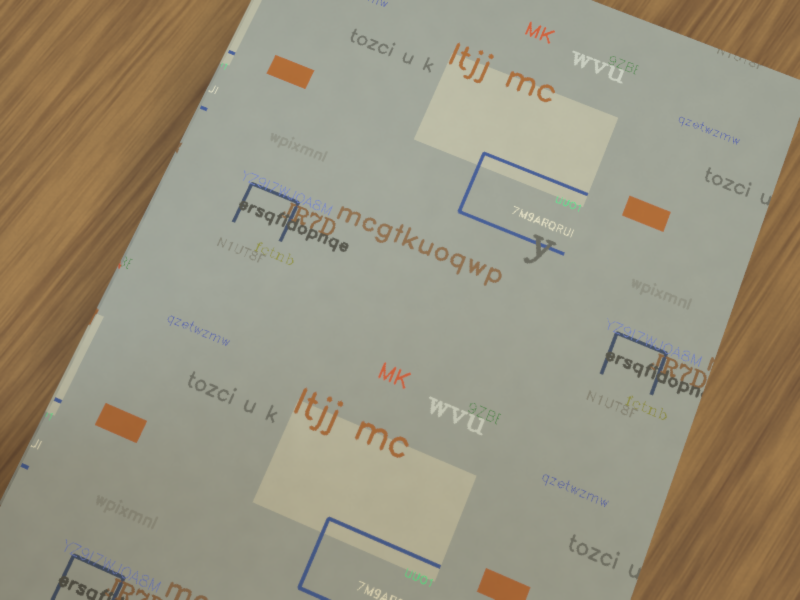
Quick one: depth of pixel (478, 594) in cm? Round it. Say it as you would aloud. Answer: nineteen centimetres
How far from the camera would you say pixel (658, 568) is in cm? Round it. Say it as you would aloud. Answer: twenty-two centimetres
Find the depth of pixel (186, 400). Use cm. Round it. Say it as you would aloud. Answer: twenty centimetres
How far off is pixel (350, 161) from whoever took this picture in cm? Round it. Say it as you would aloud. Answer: twenty-one centimetres
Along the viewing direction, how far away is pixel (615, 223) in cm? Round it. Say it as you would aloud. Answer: twenty-one centimetres
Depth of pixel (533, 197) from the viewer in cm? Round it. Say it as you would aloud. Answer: twenty-one centimetres
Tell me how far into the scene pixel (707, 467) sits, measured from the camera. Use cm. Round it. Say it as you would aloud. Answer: twenty-two centimetres
